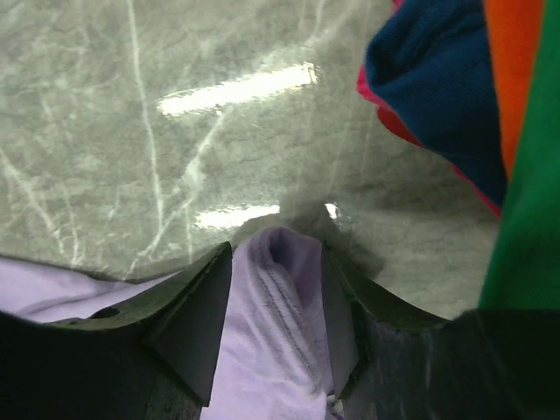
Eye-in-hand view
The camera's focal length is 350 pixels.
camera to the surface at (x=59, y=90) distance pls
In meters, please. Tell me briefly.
Close to 0.203 meters.
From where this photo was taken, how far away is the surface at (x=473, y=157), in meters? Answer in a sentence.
The camera is 0.095 meters from the surface at (x=473, y=157).
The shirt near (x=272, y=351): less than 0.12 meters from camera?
no
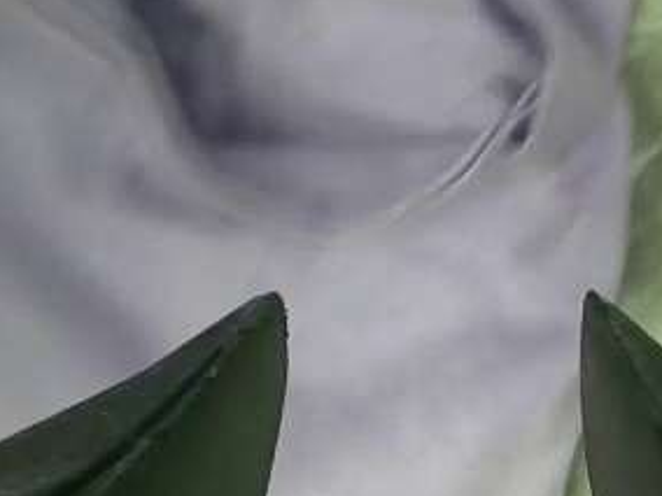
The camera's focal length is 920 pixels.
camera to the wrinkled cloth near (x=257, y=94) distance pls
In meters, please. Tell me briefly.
Close to 0.254 meters.
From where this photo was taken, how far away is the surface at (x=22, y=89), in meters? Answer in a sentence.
The camera is 0.279 meters from the surface at (x=22, y=89).
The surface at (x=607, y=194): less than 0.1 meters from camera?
no
